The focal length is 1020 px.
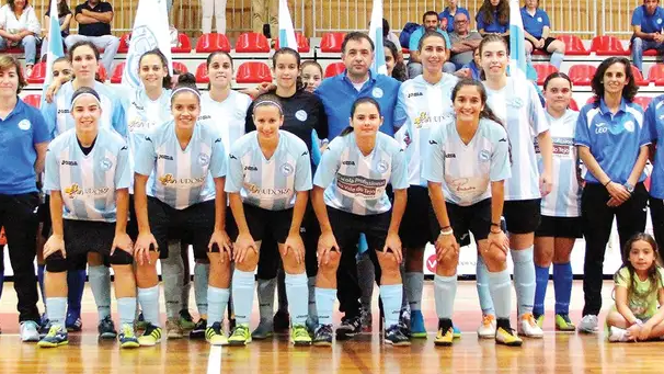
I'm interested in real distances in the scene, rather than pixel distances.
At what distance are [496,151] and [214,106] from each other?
194cm

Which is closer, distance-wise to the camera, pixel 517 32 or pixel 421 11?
pixel 517 32

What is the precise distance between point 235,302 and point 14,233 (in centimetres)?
149

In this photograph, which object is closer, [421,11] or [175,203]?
[175,203]

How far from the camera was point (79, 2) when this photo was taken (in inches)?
664

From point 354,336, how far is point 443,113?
1537 millimetres

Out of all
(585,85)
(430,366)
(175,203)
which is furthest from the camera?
(585,85)

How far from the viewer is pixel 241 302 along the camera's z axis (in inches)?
243

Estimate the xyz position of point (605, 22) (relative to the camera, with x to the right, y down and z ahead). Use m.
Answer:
(4.65, -2.80, 17.35)

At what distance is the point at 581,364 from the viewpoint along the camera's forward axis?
5421 millimetres

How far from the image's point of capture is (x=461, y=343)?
6.23m

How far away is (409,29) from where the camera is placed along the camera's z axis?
49.2ft

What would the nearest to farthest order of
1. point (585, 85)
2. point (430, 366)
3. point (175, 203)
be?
point (430, 366), point (175, 203), point (585, 85)

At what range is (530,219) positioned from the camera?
21.1 feet

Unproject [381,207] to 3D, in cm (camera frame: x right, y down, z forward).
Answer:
(31, 13, 626)

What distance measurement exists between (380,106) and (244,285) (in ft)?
4.79

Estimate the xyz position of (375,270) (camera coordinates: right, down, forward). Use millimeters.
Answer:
(295, 567, 6971)

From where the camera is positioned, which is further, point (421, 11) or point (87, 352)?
point (421, 11)

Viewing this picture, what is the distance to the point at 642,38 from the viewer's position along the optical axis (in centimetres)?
1544

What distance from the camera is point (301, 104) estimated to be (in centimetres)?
657

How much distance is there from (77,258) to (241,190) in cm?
111

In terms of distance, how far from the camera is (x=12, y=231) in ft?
21.0

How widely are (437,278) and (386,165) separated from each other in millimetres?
773
